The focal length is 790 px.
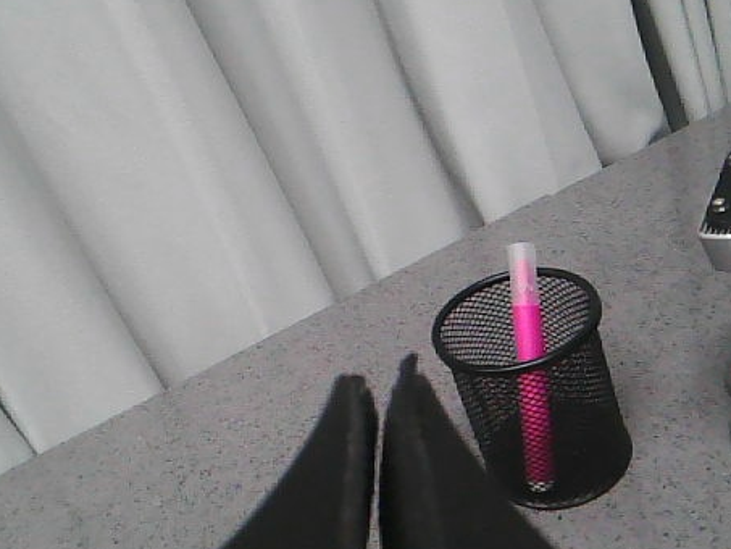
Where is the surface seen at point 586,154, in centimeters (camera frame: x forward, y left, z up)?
(73.1, -20.6, 11.2)

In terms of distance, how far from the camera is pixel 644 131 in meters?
0.79

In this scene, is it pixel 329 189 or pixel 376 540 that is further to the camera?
pixel 329 189

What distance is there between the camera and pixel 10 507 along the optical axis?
1.952 feet

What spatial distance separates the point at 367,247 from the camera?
0.70 meters

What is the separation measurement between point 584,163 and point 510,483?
39.1cm

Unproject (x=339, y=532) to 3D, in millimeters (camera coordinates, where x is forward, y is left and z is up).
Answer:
(76, 2, -23)

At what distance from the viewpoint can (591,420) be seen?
0.41 metres

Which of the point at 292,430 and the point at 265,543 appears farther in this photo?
the point at 292,430

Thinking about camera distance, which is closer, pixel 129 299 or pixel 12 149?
pixel 12 149

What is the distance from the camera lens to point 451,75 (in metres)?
0.67

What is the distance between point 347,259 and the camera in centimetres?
70.6

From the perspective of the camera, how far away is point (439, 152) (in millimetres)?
709

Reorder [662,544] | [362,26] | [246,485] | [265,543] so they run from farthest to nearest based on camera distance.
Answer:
[362,26], [246,485], [662,544], [265,543]

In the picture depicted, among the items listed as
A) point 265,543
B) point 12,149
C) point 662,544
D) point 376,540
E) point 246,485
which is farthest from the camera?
point 12,149

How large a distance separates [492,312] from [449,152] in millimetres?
293

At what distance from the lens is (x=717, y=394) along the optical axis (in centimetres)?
45.8

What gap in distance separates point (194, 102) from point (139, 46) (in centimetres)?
5.5

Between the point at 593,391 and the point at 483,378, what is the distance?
60 millimetres

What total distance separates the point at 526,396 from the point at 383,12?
389 millimetres

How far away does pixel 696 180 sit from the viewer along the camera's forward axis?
2.169 ft

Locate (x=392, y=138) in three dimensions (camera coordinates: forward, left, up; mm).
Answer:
(657, -23, 114)
